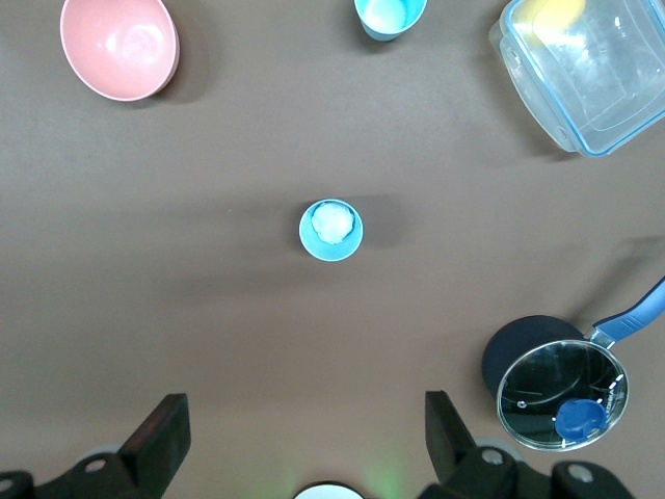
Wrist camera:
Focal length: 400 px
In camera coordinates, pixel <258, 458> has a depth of 68.9 cm.
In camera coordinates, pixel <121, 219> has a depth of 57.7 cm.
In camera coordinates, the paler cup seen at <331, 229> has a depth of 54.6 cm.
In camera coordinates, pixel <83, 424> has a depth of 68.5 cm.
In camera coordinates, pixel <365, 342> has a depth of 61.7 cm.
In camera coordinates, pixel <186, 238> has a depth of 58.2 cm.
